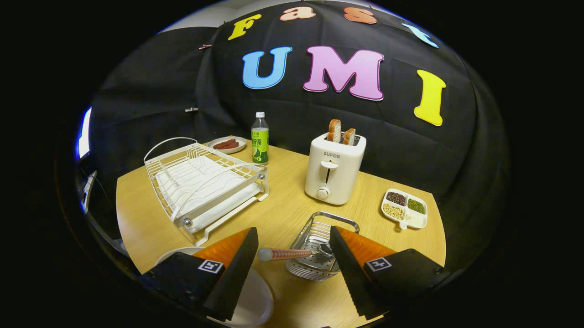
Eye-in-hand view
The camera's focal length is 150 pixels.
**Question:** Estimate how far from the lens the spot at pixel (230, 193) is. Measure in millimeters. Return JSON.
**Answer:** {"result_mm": 270}

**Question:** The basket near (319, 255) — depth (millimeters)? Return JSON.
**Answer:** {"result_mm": 214}

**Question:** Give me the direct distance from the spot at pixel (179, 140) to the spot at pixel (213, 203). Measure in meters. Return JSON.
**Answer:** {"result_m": 0.972}

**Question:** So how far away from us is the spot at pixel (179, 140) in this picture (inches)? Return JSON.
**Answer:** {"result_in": 32.6}

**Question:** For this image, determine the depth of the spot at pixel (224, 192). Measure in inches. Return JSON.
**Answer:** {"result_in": 10.0}

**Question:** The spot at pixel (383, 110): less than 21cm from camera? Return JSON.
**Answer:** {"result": false}

